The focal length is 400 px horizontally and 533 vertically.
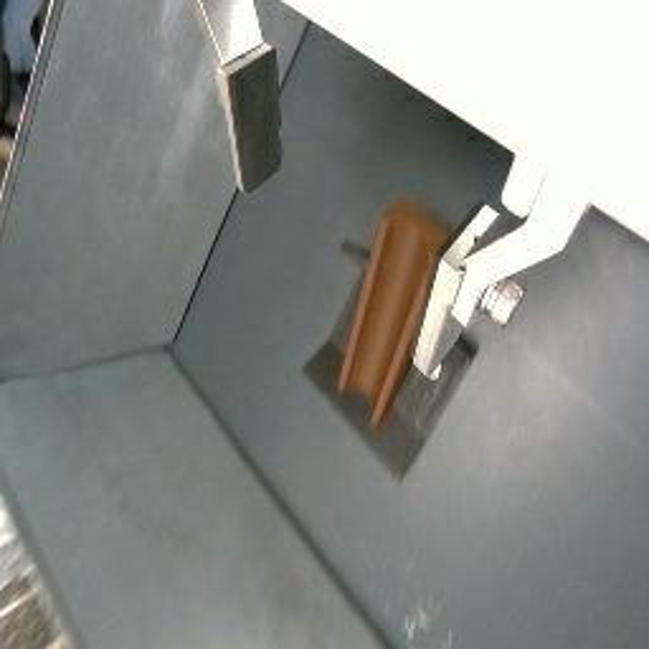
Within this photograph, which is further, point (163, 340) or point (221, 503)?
point (163, 340)

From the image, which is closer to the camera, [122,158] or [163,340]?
[122,158]

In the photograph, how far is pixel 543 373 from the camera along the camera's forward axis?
1.067ft

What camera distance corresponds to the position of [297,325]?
1.405 ft

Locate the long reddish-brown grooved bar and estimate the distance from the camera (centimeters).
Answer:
(386, 310), 30.9 centimeters

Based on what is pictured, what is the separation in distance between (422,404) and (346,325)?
3.63 inches

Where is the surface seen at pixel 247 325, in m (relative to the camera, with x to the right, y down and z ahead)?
(-0.081, 0.001, 0.458)

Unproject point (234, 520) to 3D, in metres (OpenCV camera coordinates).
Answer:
(-0.089, 0.159, 0.423)

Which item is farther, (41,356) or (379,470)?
(41,356)

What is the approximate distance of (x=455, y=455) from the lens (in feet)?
1.17

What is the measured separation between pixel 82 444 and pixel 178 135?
0.935ft

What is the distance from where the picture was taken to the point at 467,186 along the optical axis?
35.0 cm

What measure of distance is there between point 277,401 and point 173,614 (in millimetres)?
186

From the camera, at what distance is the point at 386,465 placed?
1.139 feet

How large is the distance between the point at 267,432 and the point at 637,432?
13.25 inches

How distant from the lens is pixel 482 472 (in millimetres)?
347

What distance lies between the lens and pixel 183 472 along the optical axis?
444 millimetres

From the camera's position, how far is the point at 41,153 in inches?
16.07
